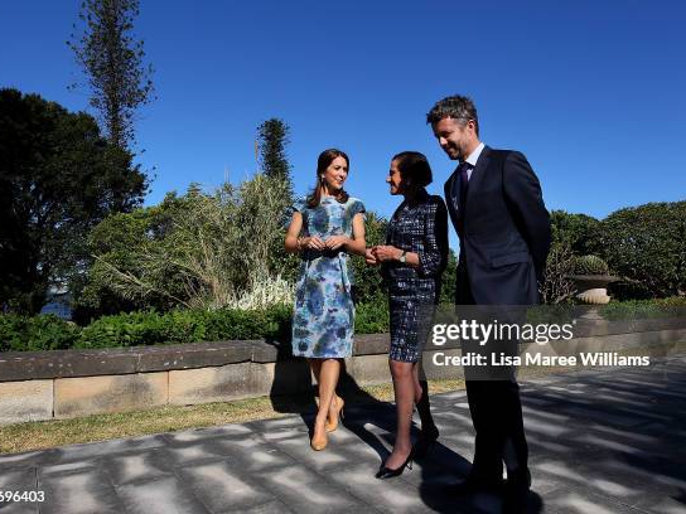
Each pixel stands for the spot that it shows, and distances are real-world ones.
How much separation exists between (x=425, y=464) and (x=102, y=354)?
108 inches

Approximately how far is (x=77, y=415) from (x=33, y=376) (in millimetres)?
451

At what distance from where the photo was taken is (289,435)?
12.7ft

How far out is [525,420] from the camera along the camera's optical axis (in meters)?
4.36

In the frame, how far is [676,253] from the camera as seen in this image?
55.3 ft

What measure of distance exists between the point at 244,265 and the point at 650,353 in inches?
296

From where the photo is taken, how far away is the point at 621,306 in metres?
9.90

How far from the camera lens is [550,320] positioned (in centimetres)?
863

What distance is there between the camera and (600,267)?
12.4m

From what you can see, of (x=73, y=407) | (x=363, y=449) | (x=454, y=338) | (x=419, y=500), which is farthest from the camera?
(x=454, y=338)

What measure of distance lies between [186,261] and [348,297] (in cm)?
812

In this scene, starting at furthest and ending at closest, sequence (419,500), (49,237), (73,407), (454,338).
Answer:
1. (49,237)
2. (454,338)
3. (73,407)
4. (419,500)

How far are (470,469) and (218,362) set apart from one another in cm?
257

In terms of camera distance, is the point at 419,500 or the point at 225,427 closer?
the point at 419,500

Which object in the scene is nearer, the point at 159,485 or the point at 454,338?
the point at 159,485

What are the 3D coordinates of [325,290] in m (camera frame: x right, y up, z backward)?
(-0.12, -0.23, -3.77)

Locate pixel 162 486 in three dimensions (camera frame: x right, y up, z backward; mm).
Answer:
(-952, -1211, -2915)

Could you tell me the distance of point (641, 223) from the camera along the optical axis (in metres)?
18.8

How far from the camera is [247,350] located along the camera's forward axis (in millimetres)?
5051

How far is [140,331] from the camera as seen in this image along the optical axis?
5.15m

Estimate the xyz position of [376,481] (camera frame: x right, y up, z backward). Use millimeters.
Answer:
(182, -1227, -3010)

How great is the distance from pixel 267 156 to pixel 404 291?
82.9 feet

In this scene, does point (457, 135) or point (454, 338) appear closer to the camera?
point (457, 135)
